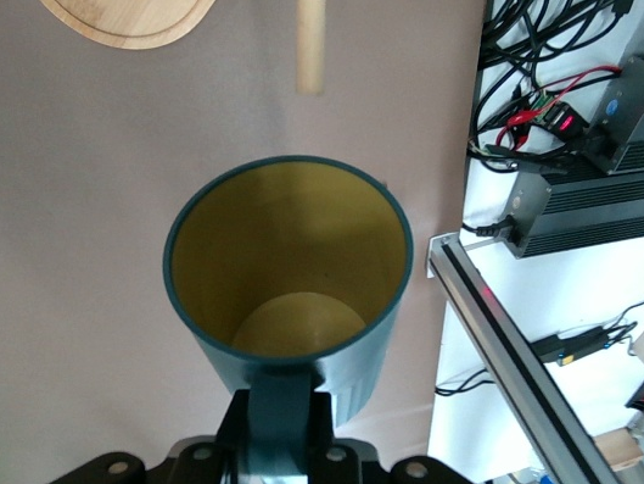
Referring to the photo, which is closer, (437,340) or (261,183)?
(261,183)

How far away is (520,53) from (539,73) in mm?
52

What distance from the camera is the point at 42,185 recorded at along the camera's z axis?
0.426m

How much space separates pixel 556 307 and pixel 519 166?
0.428 metres

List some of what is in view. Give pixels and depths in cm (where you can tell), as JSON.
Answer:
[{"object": "cup", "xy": [289, 281], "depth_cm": 21.3}, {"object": "post", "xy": [312, 27]}]

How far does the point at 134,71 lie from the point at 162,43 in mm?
37

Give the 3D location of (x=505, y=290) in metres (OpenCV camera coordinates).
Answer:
(0.297, 0.079, 0.765)

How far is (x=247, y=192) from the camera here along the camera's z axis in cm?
17.5

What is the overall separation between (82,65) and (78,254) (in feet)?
0.669

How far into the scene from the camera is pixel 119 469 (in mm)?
105

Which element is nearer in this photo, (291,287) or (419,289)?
(291,287)

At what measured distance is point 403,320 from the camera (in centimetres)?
73.8

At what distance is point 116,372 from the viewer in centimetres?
63.6

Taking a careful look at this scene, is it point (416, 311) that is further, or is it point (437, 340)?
point (437, 340)

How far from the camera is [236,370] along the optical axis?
136 mm

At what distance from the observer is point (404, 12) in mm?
413

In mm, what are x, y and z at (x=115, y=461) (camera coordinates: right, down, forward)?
(-49, 52, 108)

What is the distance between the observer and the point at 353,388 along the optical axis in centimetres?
16.2
